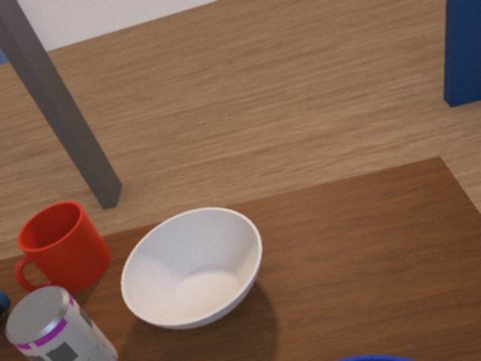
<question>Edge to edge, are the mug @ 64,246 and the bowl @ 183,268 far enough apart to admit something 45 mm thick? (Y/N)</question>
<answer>Y</answer>
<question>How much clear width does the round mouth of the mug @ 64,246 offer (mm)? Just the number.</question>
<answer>85</answer>
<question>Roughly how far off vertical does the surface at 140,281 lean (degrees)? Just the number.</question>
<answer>32</answer>
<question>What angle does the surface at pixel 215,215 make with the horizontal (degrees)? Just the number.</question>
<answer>71</answer>
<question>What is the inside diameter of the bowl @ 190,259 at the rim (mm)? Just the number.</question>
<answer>165</answer>
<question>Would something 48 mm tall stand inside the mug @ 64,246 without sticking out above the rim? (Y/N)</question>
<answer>Y</answer>
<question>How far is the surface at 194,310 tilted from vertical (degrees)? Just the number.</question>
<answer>90</answer>
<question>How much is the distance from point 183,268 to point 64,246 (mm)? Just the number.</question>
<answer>156</answer>
